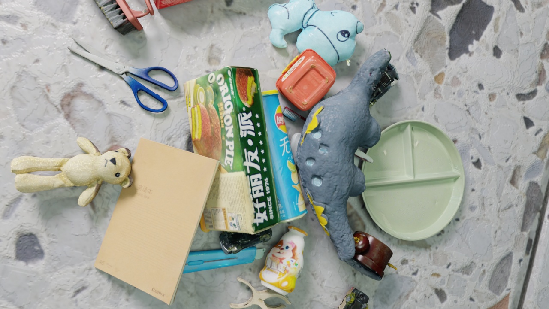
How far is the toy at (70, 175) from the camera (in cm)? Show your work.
Endpoints: (16, 189), (130, 152)
True size ≈ 17.3 cm
Size in the image = √((130 - 16)² + (189 - 152)²) = 120 px
Focal length ≈ 390 px
Depth = focal length · true size / size in the image = 390 · 17.3 / 120 = 56.2 cm
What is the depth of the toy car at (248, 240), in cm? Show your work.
Endpoints: (219, 242), (270, 239)
True size ≈ 8.4 cm
Size in the image = √((270 - 219)² + (242 - 239)²) = 51 px
Depth = focal length · true size / size in the image = 390 · 8.4 / 51 = 64.2 cm
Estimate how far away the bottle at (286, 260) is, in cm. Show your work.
Endpoints: (299, 228), (272, 290)
True size ≈ 11.3 cm
Size in the image = √((299 - 272)² + (290 - 228)²) = 68 px
Depth = focal length · true size / size in the image = 390 · 11.3 / 68 = 64.8 cm
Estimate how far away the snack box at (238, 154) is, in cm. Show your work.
Endpoints: (220, 68), (241, 233)
True size ≈ 25.3 cm
Size in the image = √((241 - 220)² + (233 - 68)²) = 166 px
Depth = focal length · true size / size in the image = 390 · 25.3 / 166 = 59.4 cm
